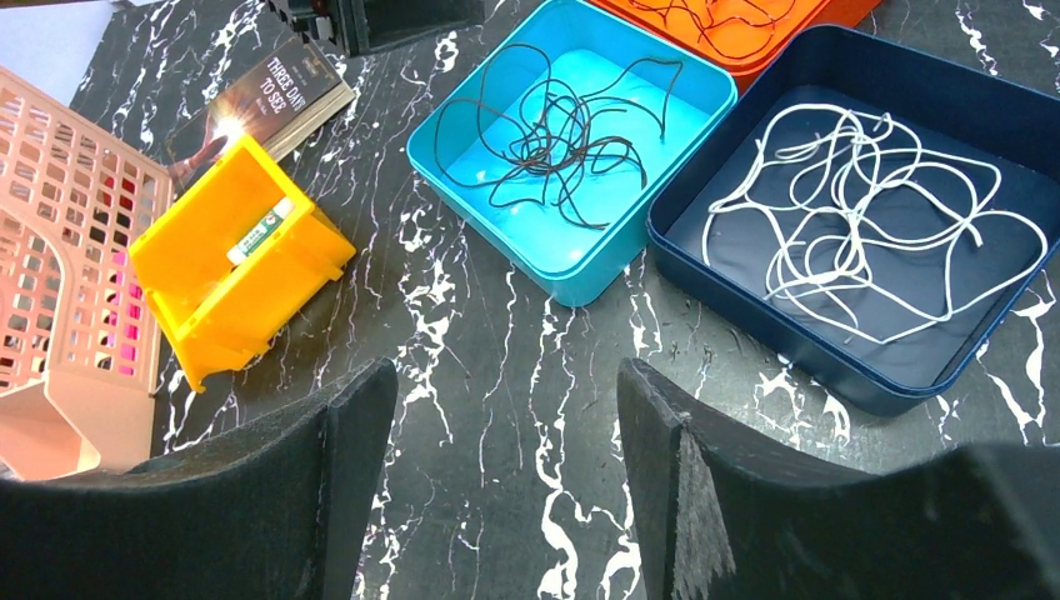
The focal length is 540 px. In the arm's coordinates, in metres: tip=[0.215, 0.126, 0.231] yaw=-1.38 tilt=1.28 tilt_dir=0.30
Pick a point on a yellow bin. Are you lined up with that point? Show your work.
Yellow bin: pixel (223, 300)
Spot straight below the gripper: (629, 457)
Error right in the image ≈ -0.279 m
Error up in the image ≈ 0.116 m
Image right, in the arm's axes = (cos(yaw), sin(yaw)) = (cos(-1.38), sin(-1.38)) = (0.190, -0.982)
Image up, in the arm's axes = (-sin(yaw), cos(yaw)) = (0.982, 0.190)
Move = error right × image right + error up × image up = -0.279 × (0.190, -0.982) + 0.116 × (0.982, 0.190) = (0.061, 0.296) m
Target = tip + move = (0.215, 0.126) + (0.061, 0.296) = (0.276, 0.422) m
Length of the move = √(0.061² + 0.296²) = 0.302 m
Lined up (within 0.02 m)? 0.302 ≥ 0.02, so no
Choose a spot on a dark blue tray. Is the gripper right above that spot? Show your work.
Dark blue tray: pixel (984, 119)
Spot straight below the gripper: (629, 457)
Error right in the image ≈ 0.232 m
Error up in the image ≈ 0.183 m
Image right, in the arm's axes = (cos(yaw), sin(yaw)) = (cos(-1.38), sin(-1.38)) = (0.190, -0.982)
Image up, in the arm's axes = (-sin(yaw), cos(yaw)) = (0.982, 0.190)
Move = error right × image right + error up × image up = 0.232 × (0.190, -0.982) + 0.183 × (0.982, 0.190) = (0.224, -0.193) m
Target = tip + move = (0.215, 0.126) + (0.224, -0.193) = (0.439, -0.067) m
Length of the move = √(0.224² + (-0.193)²) = 0.296 m
Lined up (within 0.02 m)? 0.296 ≥ 0.02, so no
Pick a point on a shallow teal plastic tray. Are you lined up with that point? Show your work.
Shallow teal plastic tray: pixel (579, 28)
Spot straight below the gripper: (629, 457)
Error right in the image ≈ -0.011 m
Error up in the image ≈ 0.344 m
Image right, in the arm's axes = (cos(yaw), sin(yaw)) = (cos(-1.38), sin(-1.38)) = (0.190, -0.982)
Image up, in the arm's axes = (-sin(yaw), cos(yaw)) = (0.982, 0.190)
Move = error right × image right + error up × image up = -0.011 × (0.190, -0.982) + 0.344 × (0.982, 0.190) = (0.336, 0.076) m
Target = tip + move = (0.215, 0.126) + (0.336, 0.076) = (0.551, 0.202) m
Length of the move = √(0.336² + 0.076²) = 0.344 m
Lined up (within 0.02 m)? 0.344 ≥ 0.02, so no
